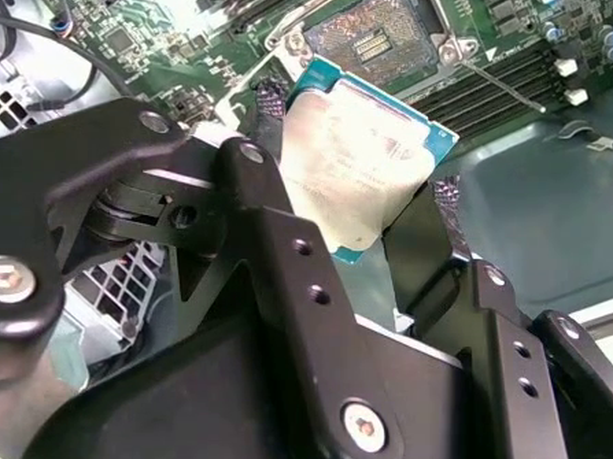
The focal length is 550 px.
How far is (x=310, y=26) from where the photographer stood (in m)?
0.289

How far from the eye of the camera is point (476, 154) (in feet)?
1.097

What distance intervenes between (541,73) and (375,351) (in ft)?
0.889

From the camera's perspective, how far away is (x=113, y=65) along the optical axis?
0.309 meters

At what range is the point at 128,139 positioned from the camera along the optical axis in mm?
98

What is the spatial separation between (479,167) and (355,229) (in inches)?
7.93

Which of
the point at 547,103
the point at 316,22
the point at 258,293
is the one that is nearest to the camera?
the point at 258,293

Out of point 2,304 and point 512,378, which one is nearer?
point 2,304

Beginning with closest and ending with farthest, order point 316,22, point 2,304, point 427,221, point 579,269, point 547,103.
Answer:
1. point 2,304
2. point 427,221
3. point 579,269
4. point 316,22
5. point 547,103

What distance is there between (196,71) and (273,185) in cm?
22.6

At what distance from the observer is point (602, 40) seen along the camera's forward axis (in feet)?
0.947

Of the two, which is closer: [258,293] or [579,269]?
[258,293]

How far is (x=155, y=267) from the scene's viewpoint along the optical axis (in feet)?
1.288

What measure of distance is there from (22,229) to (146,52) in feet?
0.849

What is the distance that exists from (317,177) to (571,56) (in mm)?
209

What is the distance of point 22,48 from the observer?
31.8 centimetres

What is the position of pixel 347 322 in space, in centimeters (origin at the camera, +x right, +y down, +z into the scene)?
(0.6, 1.3, 7.7)

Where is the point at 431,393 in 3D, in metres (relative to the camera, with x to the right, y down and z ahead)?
(0.019, 0.024, 0.082)

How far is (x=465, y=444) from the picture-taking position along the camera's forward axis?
0.253 feet

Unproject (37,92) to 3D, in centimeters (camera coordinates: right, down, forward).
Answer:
(-16.8, -8.6, 33.4)

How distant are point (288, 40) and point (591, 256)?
184mm

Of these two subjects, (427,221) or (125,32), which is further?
(125,32)

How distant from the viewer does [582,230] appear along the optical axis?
0.253 metres
